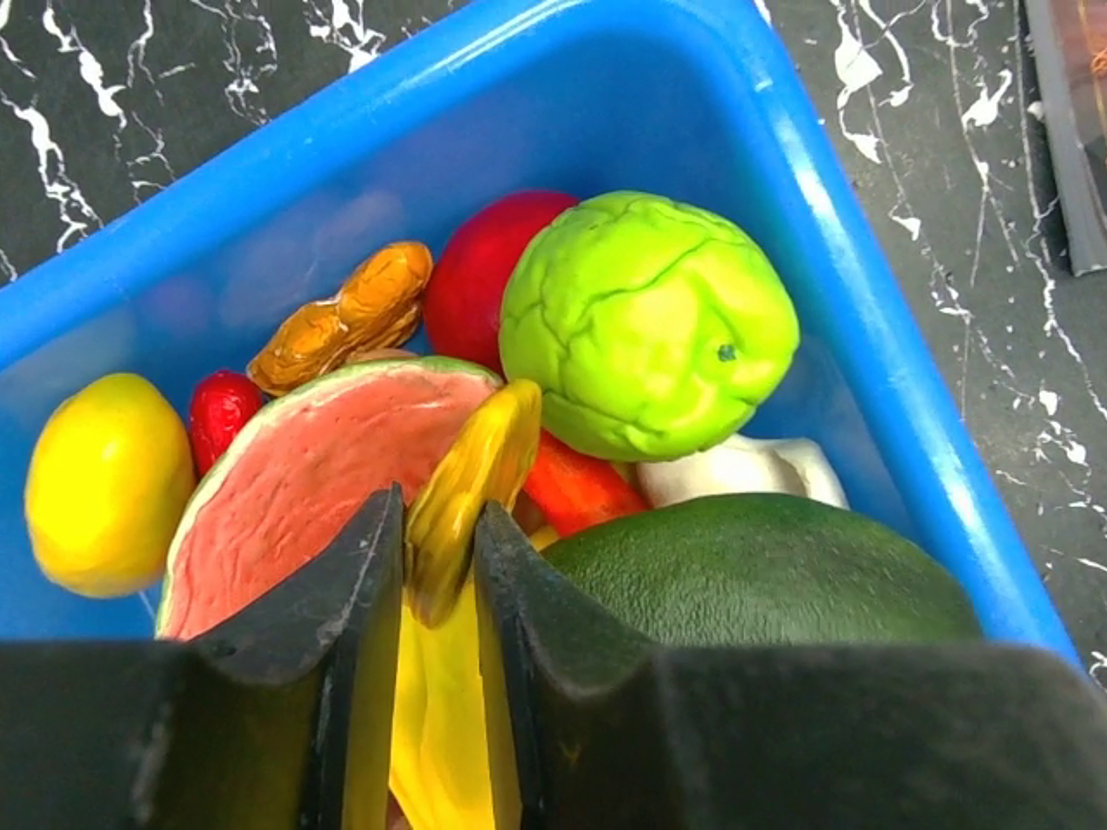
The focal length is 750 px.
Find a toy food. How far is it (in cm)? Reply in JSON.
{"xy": [647, 329], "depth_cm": 15.4}
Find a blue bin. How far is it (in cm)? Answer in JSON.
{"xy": [582, 95], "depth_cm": 18.6}
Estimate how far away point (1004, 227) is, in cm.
26.9
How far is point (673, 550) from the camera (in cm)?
16.8
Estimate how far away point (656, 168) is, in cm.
20.1
